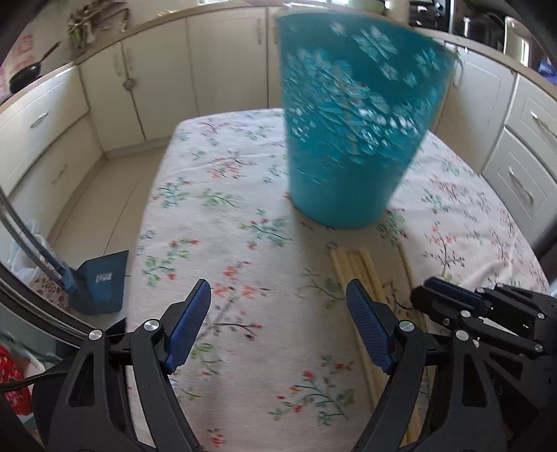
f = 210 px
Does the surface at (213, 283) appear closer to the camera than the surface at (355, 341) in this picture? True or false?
False
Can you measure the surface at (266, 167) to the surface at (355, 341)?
Around 19.3 cm
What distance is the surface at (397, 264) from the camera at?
Around 15.6 cm
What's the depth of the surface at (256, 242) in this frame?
Around 16.9 cm
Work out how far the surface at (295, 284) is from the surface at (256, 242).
Around 4.6 cm
